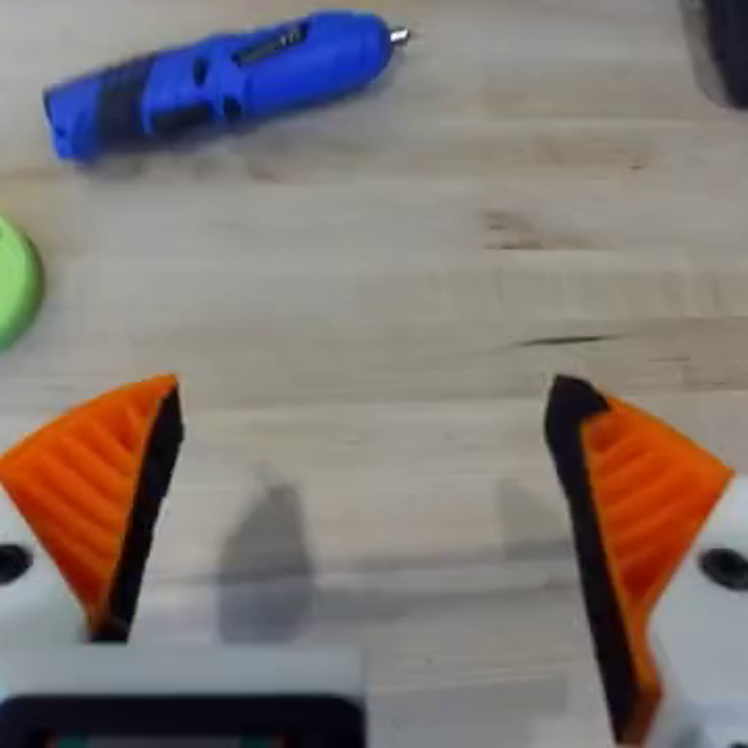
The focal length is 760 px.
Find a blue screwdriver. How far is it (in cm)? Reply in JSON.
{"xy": [215, 84], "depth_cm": 42.4}
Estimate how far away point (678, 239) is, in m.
0.470
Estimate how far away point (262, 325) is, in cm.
42.6
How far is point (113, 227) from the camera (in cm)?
43.4
